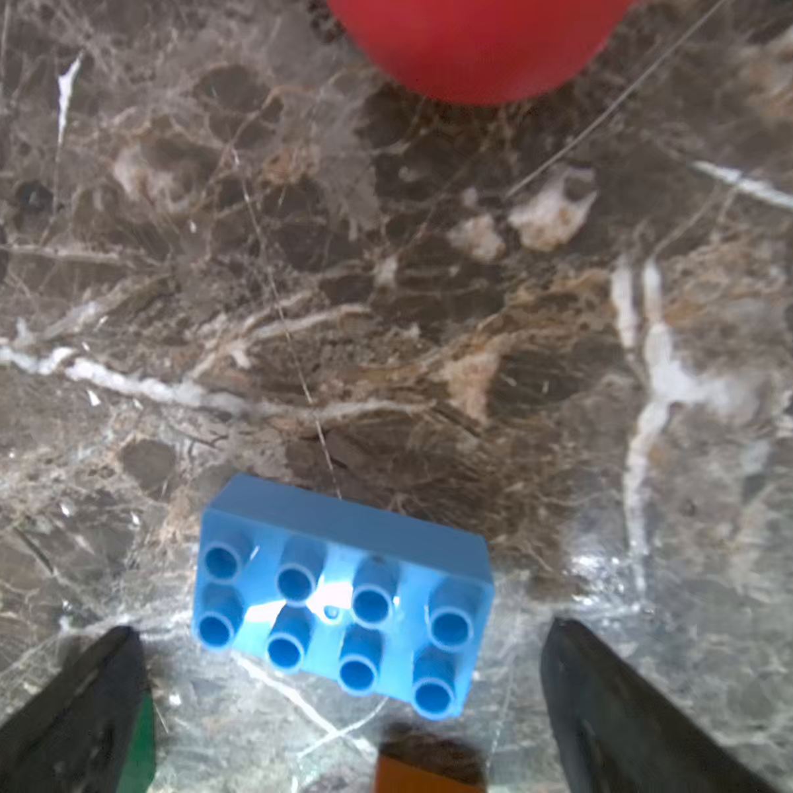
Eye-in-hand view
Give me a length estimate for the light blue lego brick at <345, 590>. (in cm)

Maybe 6.1 cm.

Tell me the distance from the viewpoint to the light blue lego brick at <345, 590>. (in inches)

About 3.7 in.

